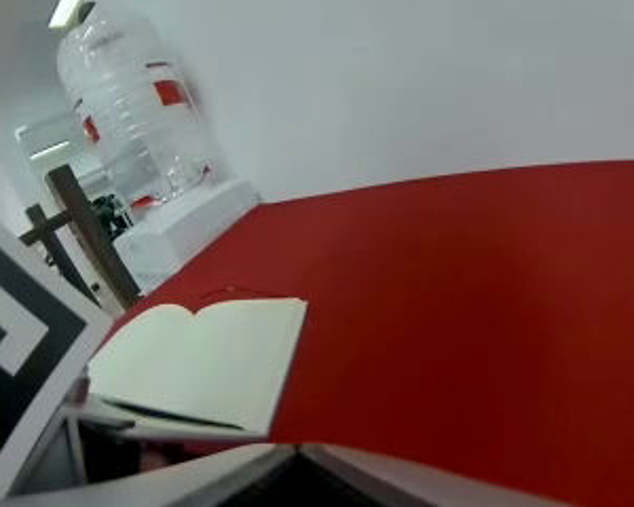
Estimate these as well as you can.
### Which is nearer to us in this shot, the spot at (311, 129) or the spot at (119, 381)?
the spot at (119, 381)

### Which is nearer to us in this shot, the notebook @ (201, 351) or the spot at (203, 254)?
the notebook @ (201, 351)

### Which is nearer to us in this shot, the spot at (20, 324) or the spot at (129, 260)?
the spot at (20, 324)

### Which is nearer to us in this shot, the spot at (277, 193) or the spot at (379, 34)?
the spot at (379, 34)

